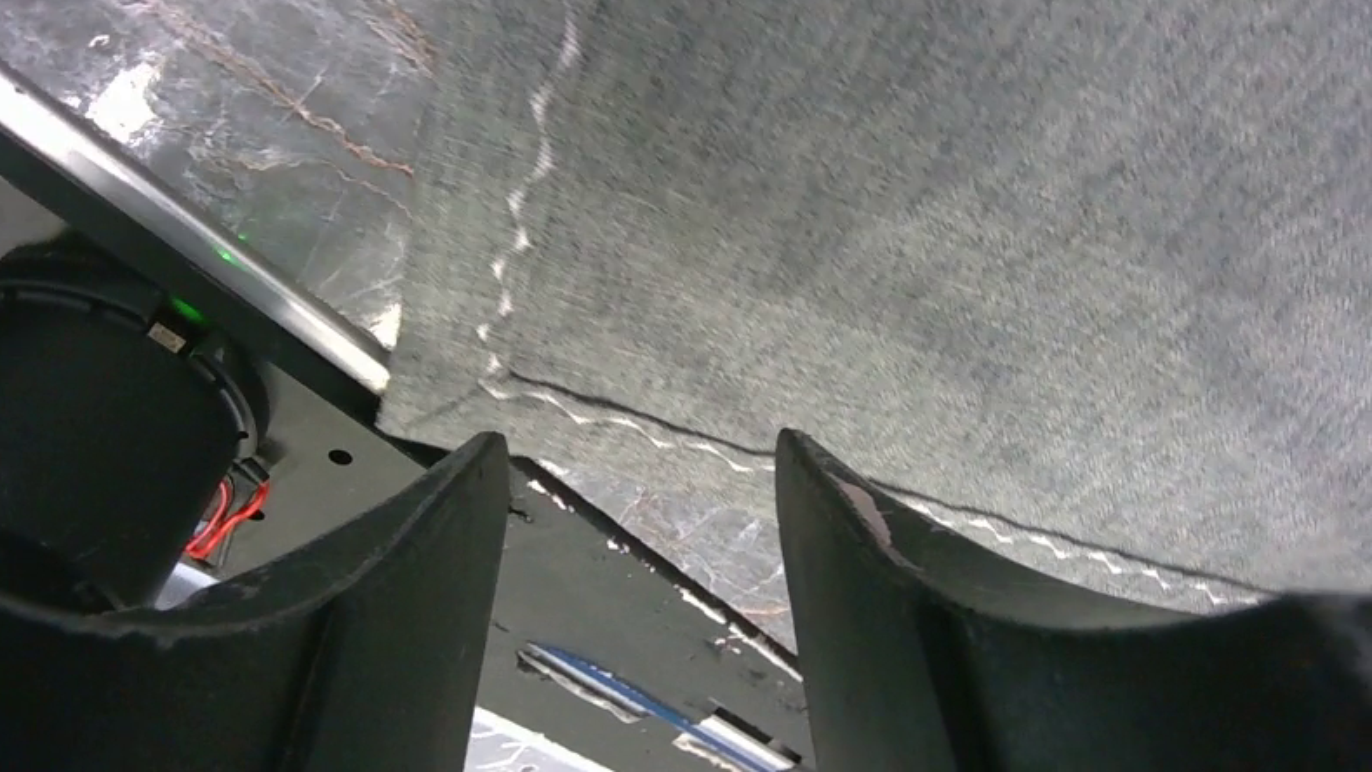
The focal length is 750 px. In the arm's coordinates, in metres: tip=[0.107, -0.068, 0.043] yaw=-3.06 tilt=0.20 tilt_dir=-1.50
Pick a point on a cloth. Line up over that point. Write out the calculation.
Cloth: at (913, 197)
Going straight down, the gripper lands at: (637, 329)
Error right in the image ~ 0.059 m
Error up in the image ~ 0.035 m
Image right, in the arm's axes = (cos(yaw), sin(yaw)) = (cos(-3.06), sin(-3.06)) = (-0.997, -0.082)
Image up, in the arm's axes = (-sin(yaw), cos(yaw)) = (0.082, -0.997)
Move = error right * image right + error up * image up = 0.059 * (-0.997, -0.082) + 0.035 * (0.082, -0.997) = (-0.056, -0.040) m
New position = tip + move = (0.107, -0.068) + (-0.056, -0.040) = (0.051, -0.108) m
Length of the move = sqrt((-0.056)**2 + (-0.040)**2) = 0.069 m
Lined up before moving (within 0.02 m)? 0.069 >= 0.02, so no
